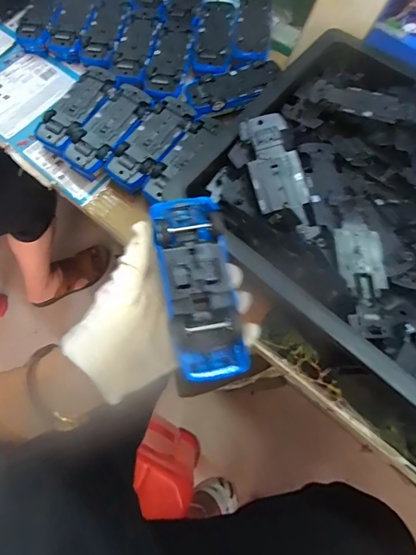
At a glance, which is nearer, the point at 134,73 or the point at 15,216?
the point at 134,73

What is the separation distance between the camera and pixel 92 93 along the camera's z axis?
1.366 ft

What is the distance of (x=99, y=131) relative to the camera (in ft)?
1.324

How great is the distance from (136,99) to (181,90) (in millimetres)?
65

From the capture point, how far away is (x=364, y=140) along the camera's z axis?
1.292 ft

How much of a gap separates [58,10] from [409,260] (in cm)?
54.5

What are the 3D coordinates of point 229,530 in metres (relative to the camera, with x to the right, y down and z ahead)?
(0.019, 0.337, 0.615)

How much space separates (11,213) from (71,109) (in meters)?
0.335

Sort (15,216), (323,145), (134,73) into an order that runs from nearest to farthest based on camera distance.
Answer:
1. (323,145)
2. (134,73)
3. (15,216)

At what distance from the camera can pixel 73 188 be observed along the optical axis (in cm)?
42.5

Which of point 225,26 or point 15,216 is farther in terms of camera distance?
point 15,216

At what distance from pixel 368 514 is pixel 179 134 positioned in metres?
0.564

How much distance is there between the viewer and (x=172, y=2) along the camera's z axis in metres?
0.479

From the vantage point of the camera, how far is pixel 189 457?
0.936 m

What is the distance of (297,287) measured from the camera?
0.344 metres

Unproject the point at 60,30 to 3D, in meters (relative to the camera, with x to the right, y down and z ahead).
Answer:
(-0.210, -0.356, 0.441)

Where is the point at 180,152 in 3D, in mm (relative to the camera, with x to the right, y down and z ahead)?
(-33, -149, 410)

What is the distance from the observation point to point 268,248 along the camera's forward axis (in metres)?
0.345

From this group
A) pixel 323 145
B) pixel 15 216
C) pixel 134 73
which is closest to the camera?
pixel 323 145

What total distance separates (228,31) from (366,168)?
282mm

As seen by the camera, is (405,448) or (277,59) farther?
(277,59)

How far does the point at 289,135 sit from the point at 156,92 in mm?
179

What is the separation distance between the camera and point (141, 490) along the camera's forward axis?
0.634 metres
